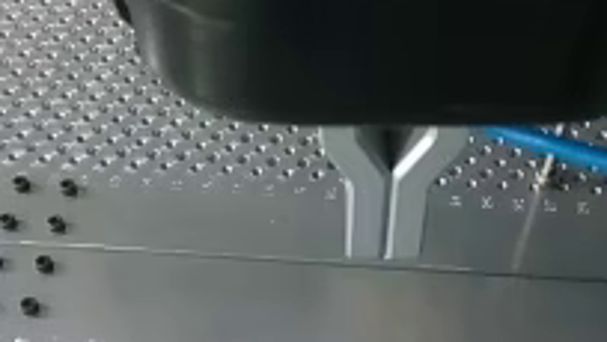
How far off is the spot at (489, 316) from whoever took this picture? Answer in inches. 20.3
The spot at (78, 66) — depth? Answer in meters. 0.658
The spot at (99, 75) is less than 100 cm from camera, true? Yes
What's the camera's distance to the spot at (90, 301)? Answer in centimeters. 52.2
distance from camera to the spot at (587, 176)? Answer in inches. 23.2
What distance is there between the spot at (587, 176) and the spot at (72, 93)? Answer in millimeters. 356
